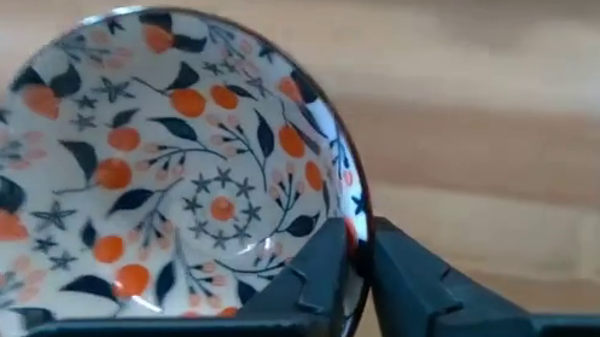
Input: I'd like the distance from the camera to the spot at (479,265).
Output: 14.4 cm
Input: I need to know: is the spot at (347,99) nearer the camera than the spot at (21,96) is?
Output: nope
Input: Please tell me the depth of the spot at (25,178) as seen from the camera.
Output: 13.0 cm
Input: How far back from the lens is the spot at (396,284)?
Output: 7.8 cm
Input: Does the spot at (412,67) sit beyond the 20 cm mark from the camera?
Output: nope
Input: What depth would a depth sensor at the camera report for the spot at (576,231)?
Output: 13.8 cm
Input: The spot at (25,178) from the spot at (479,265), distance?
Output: 16.0 cm
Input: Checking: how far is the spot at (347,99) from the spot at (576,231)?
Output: 9.9 cm
